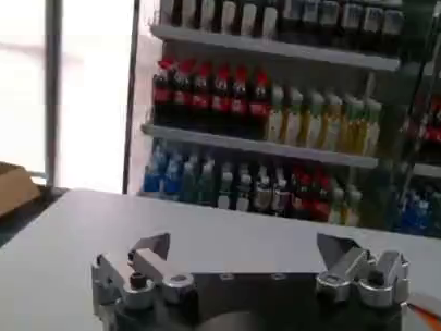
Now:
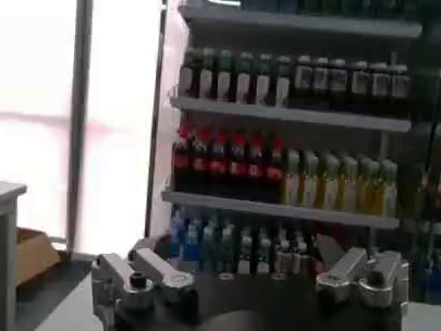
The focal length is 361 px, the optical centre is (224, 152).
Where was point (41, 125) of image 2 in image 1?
[13, 54]
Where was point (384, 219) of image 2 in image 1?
[364, 158]
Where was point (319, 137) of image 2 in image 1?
[305, 73]
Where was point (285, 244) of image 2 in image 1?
[266, 181]
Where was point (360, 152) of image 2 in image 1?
[346, 91]
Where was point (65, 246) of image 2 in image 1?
[45, 181]
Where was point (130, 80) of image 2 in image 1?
[108, 7]
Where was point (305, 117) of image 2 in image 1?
[292, 51]
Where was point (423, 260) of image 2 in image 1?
[397, 199]
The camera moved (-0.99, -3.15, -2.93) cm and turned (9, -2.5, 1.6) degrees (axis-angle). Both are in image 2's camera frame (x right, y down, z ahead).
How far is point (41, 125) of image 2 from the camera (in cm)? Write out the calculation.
Same point in image 1: (13, 54)
Lens distortion: small
Corrected for the turn = (13, 54) rotated by (-9, 2.5, -1.6) degrees = (37, 120)
Parallax in y = 120 - 125 = -5 px, too small to triangulate
Depth ≈ 211.6 cm
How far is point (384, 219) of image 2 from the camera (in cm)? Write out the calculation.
Same point in image 1: (364, 158)
Lens distortion: small
Corrected for the turn = (364, 158) rotated by (-9, 2.5, -1.6) degrees = (386, 212)
Parallax in y = 212 - 219 = -7 px, too small to triangulate
Depth ≈ 130.6 cm
